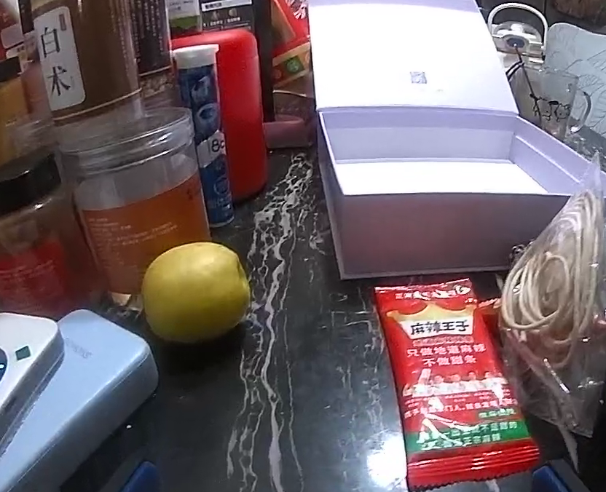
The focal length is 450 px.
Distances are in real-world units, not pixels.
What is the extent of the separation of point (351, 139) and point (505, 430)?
0.351 meters

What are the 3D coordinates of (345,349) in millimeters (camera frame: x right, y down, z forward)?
(22, 54, 230)

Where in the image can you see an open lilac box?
[439, 180]

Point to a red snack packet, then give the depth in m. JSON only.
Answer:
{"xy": [454, 385], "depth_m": 0.189}

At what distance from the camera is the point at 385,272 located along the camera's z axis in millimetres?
285

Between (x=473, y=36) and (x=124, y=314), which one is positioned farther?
(x=473, y=36)

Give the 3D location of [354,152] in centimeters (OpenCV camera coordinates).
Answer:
(5.2, -10.0, 46.5)

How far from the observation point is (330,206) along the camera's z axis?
34.3 cm

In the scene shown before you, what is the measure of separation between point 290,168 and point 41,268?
28.9cm

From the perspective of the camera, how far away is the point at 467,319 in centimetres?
22.9

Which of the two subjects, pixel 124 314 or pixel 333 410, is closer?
pixel 333 410

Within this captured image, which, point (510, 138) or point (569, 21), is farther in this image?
point (569, 21)

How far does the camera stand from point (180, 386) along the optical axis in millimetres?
214

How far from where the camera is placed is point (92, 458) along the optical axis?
176 millimetres

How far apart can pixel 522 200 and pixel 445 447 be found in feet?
0.558

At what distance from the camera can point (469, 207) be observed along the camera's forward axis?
26.2 centimetres

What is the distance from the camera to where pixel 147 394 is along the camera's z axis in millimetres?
205

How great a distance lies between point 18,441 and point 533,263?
24.9cm

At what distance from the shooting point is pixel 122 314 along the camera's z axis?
0.888ft

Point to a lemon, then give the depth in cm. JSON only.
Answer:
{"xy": [197, 292], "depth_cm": 21.5}
